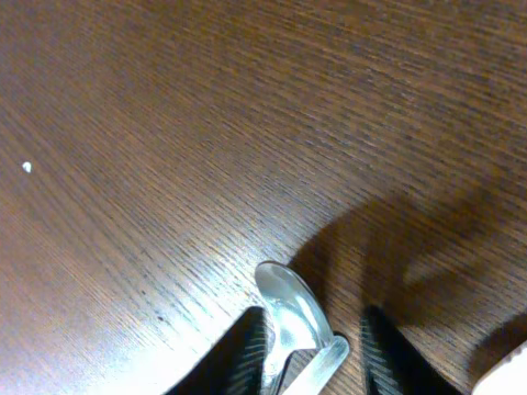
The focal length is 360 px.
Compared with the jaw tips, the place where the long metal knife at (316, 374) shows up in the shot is lower.
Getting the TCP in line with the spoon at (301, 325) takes 0.1 inches left and 0.4 inches down.
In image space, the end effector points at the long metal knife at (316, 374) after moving down.
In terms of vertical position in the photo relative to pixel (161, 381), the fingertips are further up.
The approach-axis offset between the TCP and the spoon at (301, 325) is 0.4 inches.
